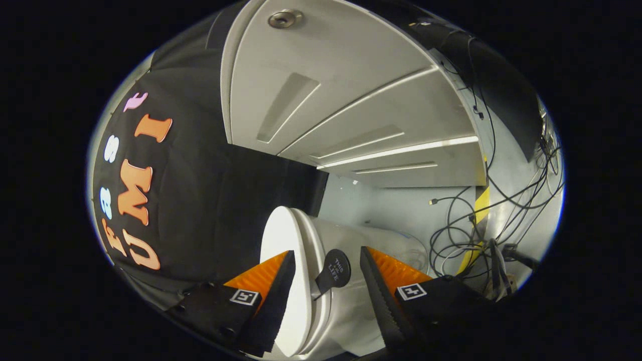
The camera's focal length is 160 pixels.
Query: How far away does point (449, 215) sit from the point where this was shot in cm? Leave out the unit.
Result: 26.2
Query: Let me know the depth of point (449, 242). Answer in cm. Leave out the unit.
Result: 24.2
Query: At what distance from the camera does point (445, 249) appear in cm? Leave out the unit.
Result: 24.3
